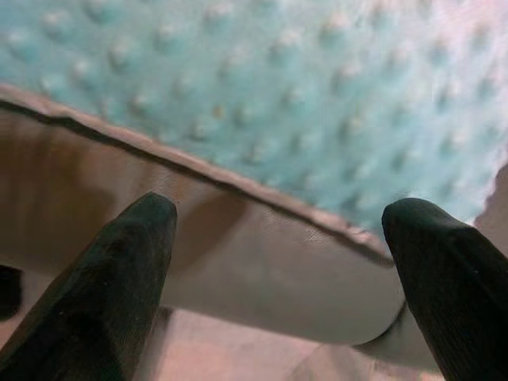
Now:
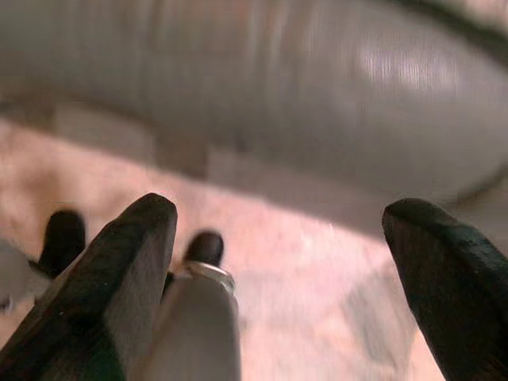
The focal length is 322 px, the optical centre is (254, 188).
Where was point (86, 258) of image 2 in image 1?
on the gripper
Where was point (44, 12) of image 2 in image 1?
out of view
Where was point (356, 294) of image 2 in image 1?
[305, 365]
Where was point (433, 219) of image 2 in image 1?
on the gripper
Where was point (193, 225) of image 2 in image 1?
hidden
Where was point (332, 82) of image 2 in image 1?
[202, 271]
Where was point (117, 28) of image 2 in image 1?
out of view
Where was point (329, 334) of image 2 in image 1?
out of view
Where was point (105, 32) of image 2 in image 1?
out of view
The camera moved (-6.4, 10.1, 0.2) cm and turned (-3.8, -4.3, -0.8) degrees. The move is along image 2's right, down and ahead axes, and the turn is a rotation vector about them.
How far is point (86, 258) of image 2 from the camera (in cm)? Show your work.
In image 1: it moves with the camera, so can't triangulate
Depth by eye: about 6.5 cm
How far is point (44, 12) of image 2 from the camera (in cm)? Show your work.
In image 1: out of view, so can't triangulate
Depth by eye: about 19.1 cm
